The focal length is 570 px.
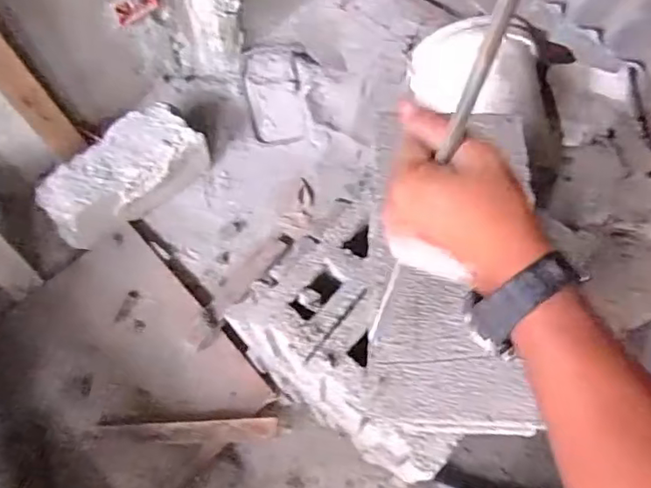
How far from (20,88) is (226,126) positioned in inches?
19.66

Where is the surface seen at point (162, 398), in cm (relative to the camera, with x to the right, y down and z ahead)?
(-35.5, 33.6, 124.1)

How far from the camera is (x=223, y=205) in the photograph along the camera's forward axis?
4.673 feet

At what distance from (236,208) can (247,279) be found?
193 mm

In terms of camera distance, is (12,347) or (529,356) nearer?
(529,356)

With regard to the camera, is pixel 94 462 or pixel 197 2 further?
pixel 197 2

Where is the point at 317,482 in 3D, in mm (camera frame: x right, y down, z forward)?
(-18, 510, 1219)

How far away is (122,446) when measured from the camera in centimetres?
121.2

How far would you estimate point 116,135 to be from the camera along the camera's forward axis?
1.247m

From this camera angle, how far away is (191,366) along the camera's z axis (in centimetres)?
125.8

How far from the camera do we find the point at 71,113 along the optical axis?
53.46 inches

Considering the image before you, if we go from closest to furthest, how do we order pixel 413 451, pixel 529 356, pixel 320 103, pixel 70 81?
pixel 529 356 < pixel 413 451 < pixel 70 81 < pixel 320 103

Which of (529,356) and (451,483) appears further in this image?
(451,483)

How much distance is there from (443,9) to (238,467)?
3.499 ft

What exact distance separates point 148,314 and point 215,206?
0.314 metres

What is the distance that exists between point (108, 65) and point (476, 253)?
125.4 cm

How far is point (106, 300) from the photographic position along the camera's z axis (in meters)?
1.285

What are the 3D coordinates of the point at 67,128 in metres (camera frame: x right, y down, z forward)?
(-0.584, -0.263, 1.291)

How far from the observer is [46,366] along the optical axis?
1251 mm

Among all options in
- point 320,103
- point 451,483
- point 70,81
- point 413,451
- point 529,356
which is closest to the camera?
point 529,356

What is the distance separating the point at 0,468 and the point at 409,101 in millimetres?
1108

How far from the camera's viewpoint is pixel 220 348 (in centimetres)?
126.6

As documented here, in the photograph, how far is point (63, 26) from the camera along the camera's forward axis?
1.245 metres
